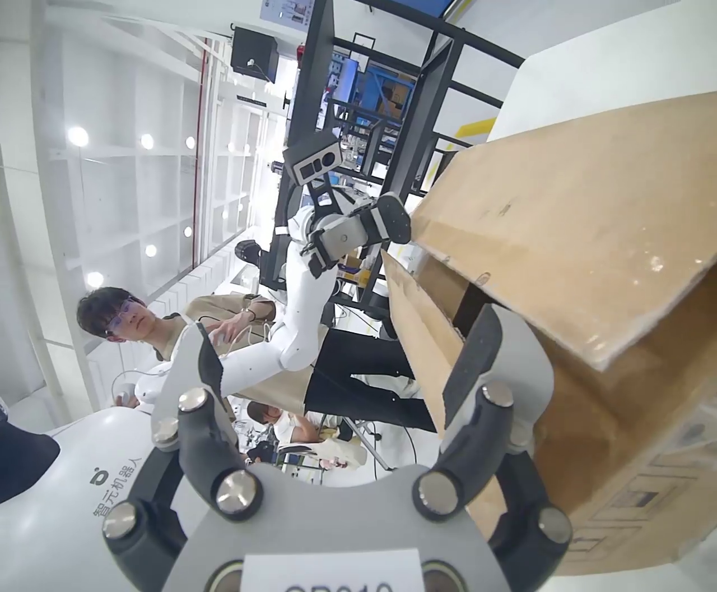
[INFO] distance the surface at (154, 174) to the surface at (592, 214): 546.6cm
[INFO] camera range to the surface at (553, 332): 10.0cm
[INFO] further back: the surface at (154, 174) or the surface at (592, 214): The surface at (154, 174)
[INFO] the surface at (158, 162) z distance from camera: 412.8cm
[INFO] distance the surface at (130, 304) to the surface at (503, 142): 125.8cm
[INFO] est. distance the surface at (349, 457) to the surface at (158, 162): 500.5cm
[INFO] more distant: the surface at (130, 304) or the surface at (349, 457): The surface at (349, 457)
